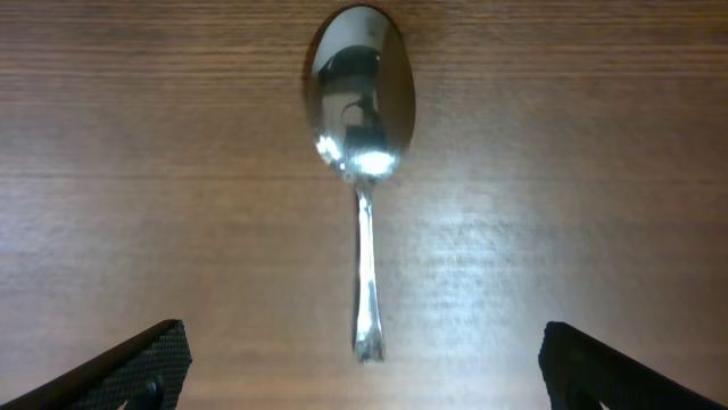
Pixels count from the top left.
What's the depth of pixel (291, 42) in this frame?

14 centimeters

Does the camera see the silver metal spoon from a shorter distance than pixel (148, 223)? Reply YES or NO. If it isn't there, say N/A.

YES

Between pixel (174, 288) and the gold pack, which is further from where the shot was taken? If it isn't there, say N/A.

N/A

